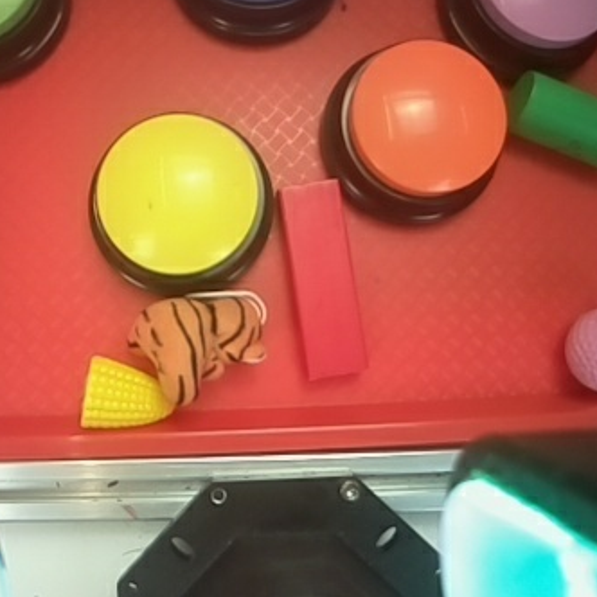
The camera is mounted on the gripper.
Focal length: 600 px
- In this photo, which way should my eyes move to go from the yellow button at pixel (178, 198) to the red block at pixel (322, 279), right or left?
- right
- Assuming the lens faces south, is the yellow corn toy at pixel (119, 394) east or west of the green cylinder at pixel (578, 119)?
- east
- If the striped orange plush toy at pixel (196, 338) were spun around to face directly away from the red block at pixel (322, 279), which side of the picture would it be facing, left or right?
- left
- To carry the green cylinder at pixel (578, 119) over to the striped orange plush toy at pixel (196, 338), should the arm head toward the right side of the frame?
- no
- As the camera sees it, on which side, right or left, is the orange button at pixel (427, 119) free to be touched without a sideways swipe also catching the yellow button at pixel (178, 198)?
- right
